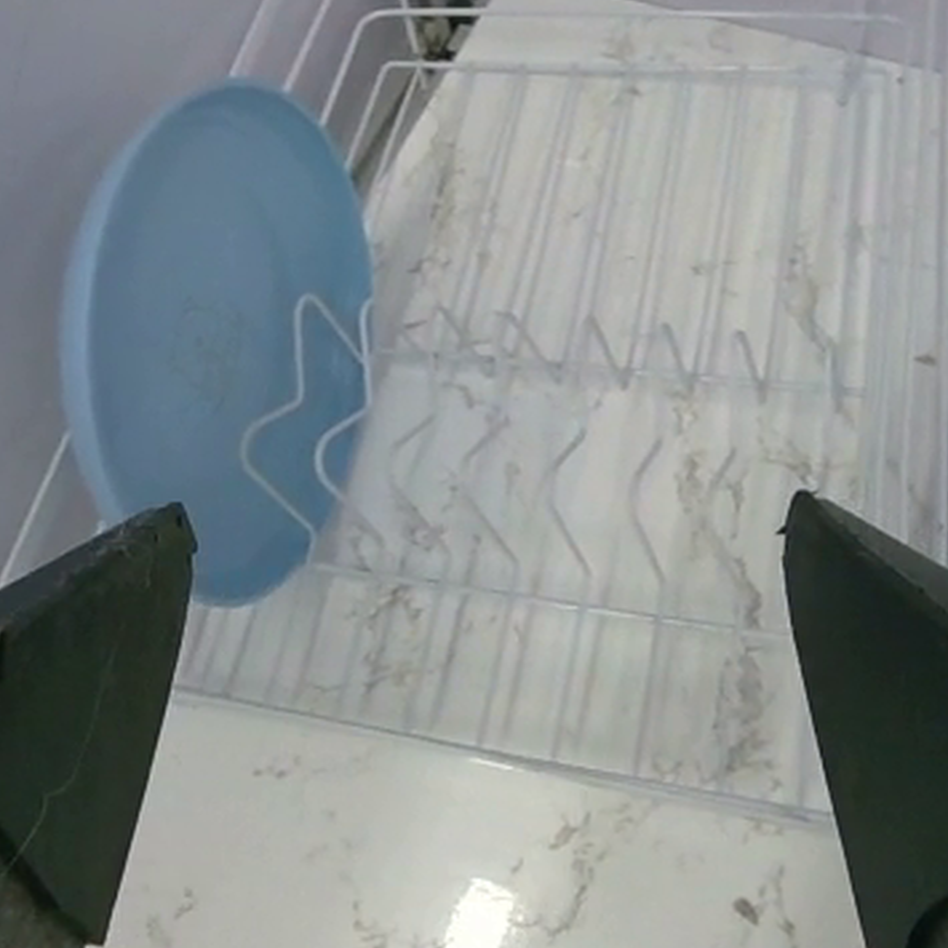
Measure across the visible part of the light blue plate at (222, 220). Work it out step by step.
Actual span ≈ 18.7 cm
Edges: (216, 89), (216, 602)
Span in pixels = 602 − 89 = 513 px
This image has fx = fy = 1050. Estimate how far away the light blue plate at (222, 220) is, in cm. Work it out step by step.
Depth = focal length × actual span ÷ span in pixels = 1050 × 18.7 ÷ 513 = 38.3 cm
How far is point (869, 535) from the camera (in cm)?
12.5
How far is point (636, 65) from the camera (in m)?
0.579
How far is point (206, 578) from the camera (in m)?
0.387
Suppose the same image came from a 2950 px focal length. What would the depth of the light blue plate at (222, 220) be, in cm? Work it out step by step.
Depth = focal length × actual span ÷ span in pixels = 2950 × 18.7 ÷ 513 = 107.5 cm
